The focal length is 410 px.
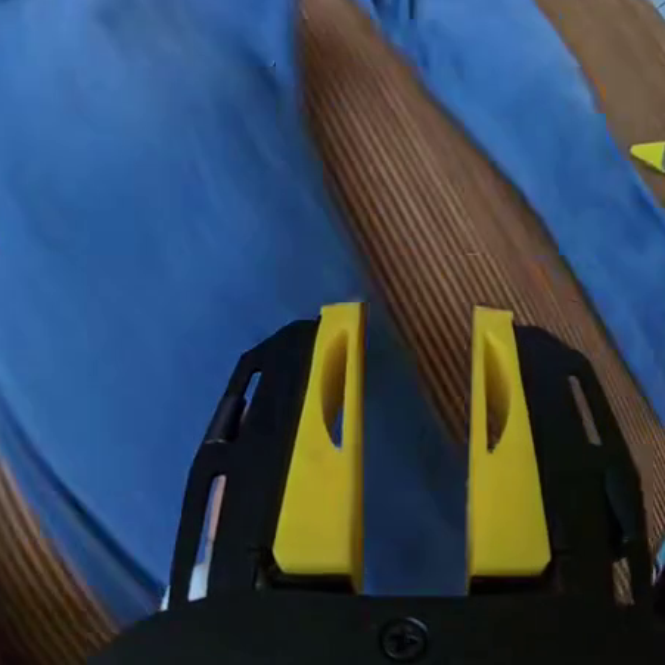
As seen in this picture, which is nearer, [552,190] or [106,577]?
[106,577]

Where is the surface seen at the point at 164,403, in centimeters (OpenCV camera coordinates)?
(-7.8, 3.2, 18.4)

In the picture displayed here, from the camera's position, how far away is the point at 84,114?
202 mm

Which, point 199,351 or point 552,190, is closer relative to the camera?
point 199,351

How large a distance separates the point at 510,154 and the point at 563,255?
3.75 inches

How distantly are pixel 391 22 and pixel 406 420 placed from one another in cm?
32.5

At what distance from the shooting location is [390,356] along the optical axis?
8.79 inches

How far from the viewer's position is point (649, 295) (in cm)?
31.6

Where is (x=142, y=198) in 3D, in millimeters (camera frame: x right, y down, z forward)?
(-103, -68, 204)

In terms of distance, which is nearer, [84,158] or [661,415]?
[84,158]

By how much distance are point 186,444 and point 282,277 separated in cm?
9.4

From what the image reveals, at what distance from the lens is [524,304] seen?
263mm

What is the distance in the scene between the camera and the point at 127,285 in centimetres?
19.3

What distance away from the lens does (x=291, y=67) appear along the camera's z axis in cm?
25.1

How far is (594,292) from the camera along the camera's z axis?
29.1cm

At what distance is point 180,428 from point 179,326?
4.7cm

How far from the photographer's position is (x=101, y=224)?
19.4 centimetres

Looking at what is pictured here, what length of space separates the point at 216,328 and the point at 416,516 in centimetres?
13.9

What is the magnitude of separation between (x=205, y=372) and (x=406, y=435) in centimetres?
10.7

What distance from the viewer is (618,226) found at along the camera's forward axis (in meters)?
0.323

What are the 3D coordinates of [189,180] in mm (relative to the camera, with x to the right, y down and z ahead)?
(-80, -80, 212)
